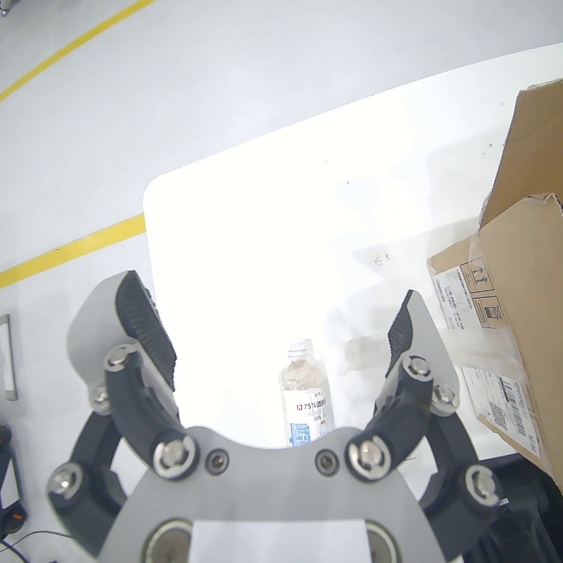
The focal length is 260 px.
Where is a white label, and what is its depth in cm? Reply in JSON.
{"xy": [306, 409], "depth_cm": 34.2}
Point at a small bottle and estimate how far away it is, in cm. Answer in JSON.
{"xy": [304, 385], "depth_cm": 35.6}
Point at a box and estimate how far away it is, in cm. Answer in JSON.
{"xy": [554, 223], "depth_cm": 12.7}
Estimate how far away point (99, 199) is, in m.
1.31
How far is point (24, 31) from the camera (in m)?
1.67
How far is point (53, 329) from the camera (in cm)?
129.5
